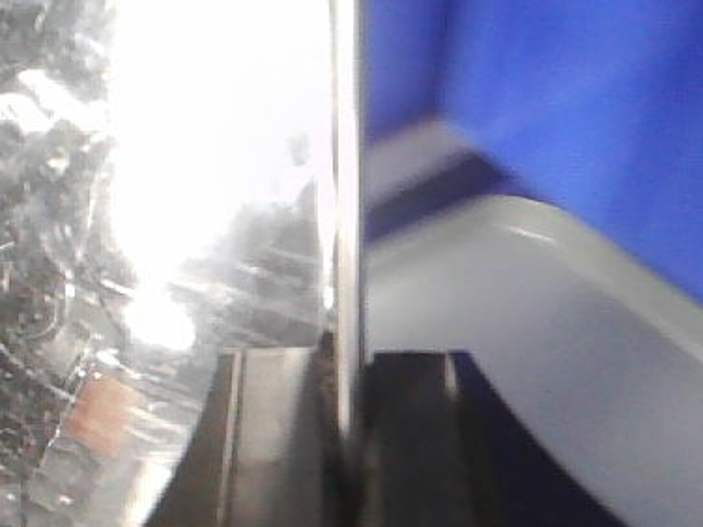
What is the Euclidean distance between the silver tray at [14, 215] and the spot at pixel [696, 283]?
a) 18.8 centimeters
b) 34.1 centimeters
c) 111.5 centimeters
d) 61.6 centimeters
b
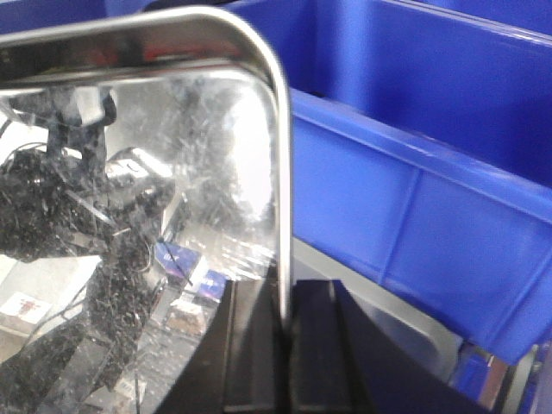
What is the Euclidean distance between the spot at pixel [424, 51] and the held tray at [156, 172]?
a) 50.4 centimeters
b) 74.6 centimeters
a
